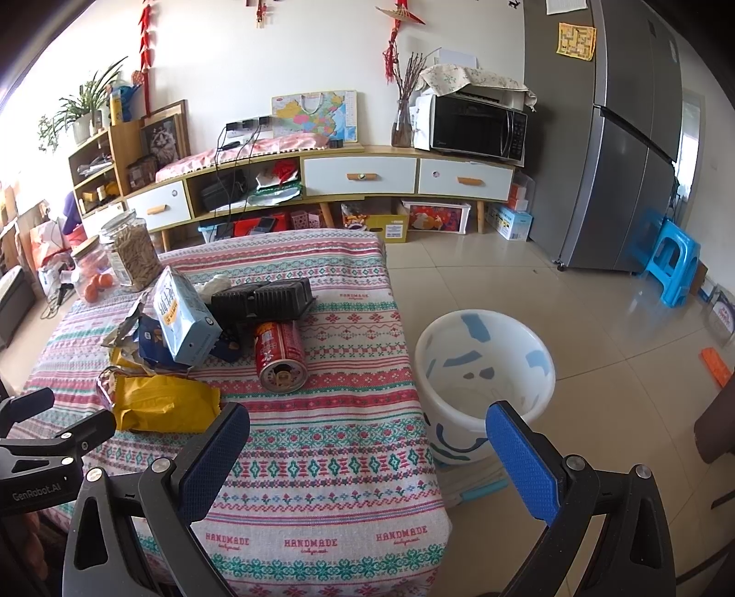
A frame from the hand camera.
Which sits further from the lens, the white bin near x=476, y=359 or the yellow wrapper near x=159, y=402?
the white bin
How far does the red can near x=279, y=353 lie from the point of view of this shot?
~24.5 centimeters
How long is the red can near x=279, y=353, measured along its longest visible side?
~7.2 centimeters
